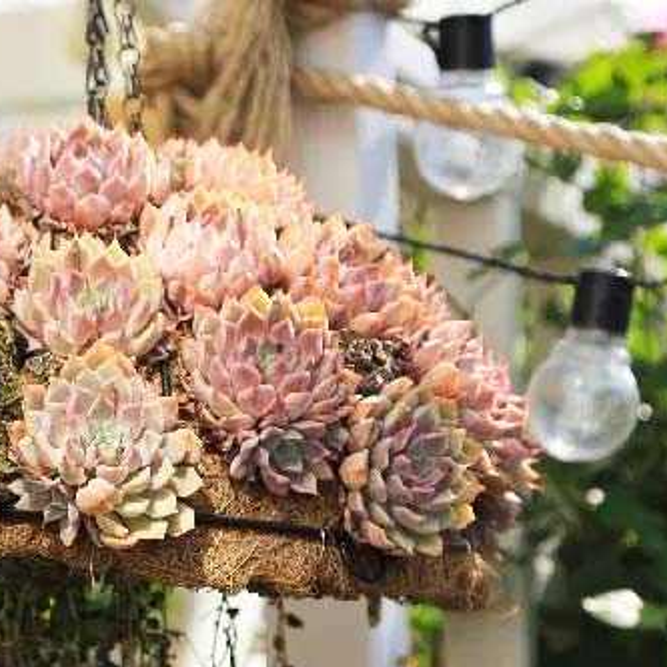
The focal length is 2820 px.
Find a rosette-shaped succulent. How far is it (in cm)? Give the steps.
Position in the image: (271, 389)
Edge pixels: (235, 299), (311, 493)
Size in the image = sqrt((311 - 235)^2 + (493 - 299)^2) = 208 px
True size ≈ 9.8 cm
Depth = focal length * true size / size in the image = 2820 * 9.8 / 208 = 132.9 cm
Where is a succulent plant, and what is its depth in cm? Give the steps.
Position in the image: (485, 417)
Edge pixels: (445, 321), (519, 511)
Size in the image = sqrt((519 - 445)^2 + (511 - 321)^2) = 204 px
True size ≈ 10.1 cm
Depth = focal length * true size / size in the image = 2820 * 10.1 / 204 = 139.6 cm
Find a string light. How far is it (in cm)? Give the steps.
Position in the image: (583, 355)
Edge pixels: (547, 271), (619, 447)
Size in the image = sqrt((619 - 547)^2 + (447 - 271)^2) = 190 px
True size ≈ 11.5 cm
Depth = focal length * true size / size in the image = 2820 * 11.5 / 190 = 170.7 cm
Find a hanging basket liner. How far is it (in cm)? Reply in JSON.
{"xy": [193, 557], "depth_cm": 131.4}
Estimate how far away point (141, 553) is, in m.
1.31
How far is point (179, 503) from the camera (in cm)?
131.0
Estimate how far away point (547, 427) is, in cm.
171.2
